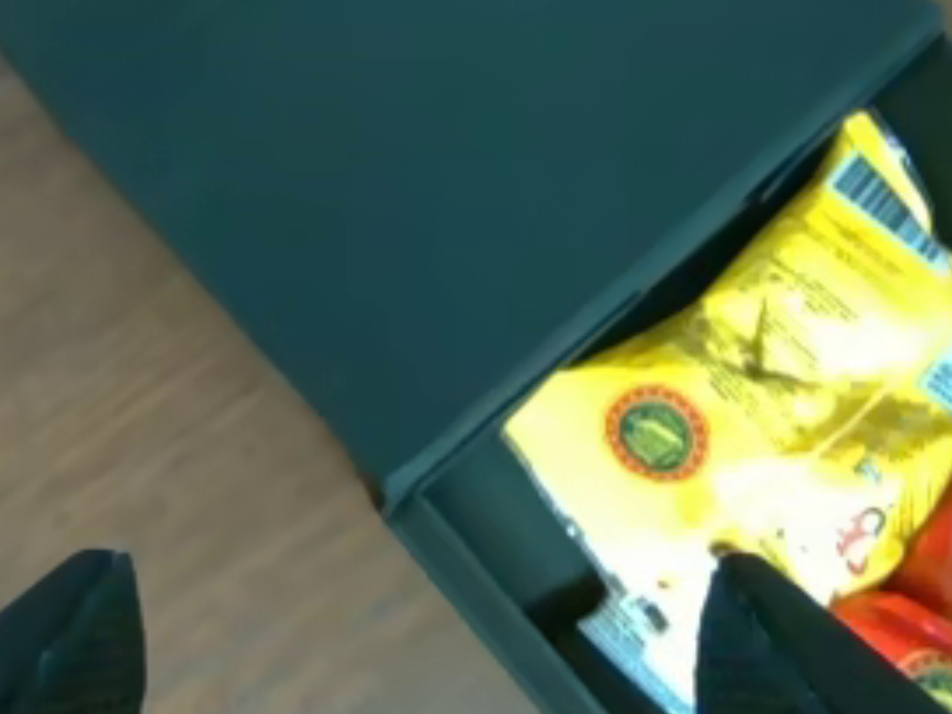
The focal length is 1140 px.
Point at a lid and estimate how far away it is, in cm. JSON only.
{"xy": [439, 64], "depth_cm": 34.1}
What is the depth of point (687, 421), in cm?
30.4
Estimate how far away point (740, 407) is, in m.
0.305
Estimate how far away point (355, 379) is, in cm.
27.9
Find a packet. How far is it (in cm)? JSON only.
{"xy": [764, 432], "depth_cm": 30.3}
